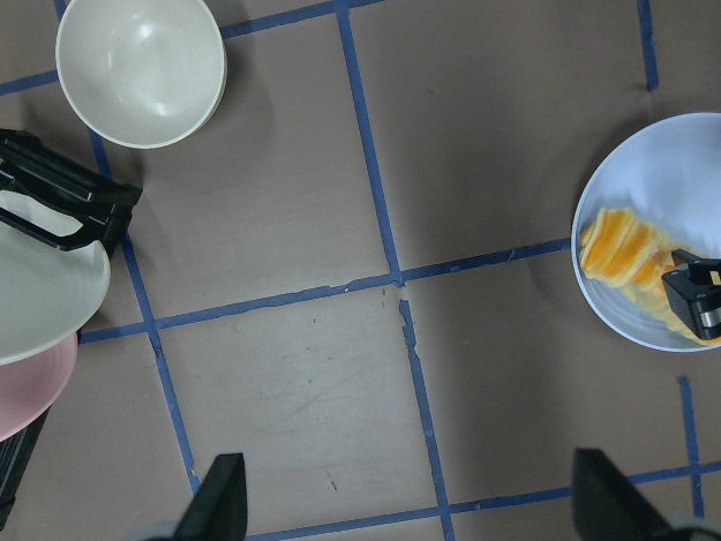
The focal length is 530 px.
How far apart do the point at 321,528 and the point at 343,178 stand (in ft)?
1.15

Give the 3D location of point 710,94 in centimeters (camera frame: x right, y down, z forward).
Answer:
(29.4, -14.9, 44.8)

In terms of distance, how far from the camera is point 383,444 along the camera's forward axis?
20.50 inches

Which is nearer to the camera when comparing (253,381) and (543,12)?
(543,12)

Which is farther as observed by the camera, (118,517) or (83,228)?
(118,517)

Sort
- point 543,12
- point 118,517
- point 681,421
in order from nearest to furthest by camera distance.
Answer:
point 543,12 < point 681,421 < point 118,517

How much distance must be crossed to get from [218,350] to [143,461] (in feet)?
0.48

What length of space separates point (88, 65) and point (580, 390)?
519 mm

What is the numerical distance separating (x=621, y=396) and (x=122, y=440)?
48.6cm

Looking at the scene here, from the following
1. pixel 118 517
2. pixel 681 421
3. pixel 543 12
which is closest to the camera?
pixel 543 12

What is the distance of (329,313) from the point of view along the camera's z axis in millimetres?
501

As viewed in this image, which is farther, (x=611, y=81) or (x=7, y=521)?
(x=7, y=521)

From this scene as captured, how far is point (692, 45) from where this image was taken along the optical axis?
1.449ft

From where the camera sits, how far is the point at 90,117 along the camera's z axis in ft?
1.42

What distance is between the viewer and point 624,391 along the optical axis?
0.50m

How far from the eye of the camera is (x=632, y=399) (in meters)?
0.50

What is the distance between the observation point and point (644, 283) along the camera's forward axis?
0.43m

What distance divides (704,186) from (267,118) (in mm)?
383

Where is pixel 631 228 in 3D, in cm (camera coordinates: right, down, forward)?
(21.9, -3.4, 43.1)

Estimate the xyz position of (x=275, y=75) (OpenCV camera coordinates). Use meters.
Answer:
(-0.074, -0.170, 0.467)

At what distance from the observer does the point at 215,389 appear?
1.712 feet

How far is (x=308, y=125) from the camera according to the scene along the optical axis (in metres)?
0.47

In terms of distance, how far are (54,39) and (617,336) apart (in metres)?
0.57
